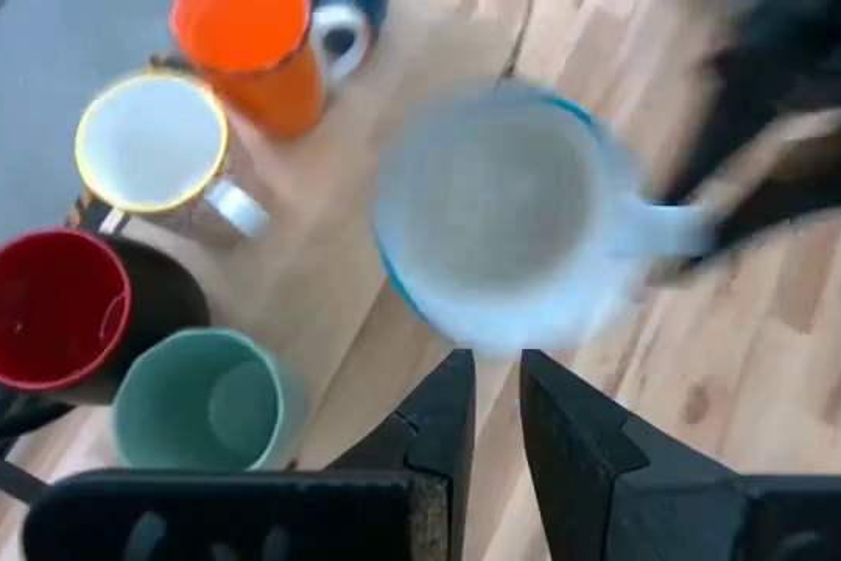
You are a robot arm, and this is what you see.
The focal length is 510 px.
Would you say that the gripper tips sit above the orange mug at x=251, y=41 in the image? no
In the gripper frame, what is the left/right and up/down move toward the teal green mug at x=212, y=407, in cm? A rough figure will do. left 18 cm / down 15 cm
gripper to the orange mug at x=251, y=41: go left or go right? left
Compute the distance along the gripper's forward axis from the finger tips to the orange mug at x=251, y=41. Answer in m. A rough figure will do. 0.24 m
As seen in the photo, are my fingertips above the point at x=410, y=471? yes
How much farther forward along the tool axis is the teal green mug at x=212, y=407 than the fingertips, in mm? 204 mm
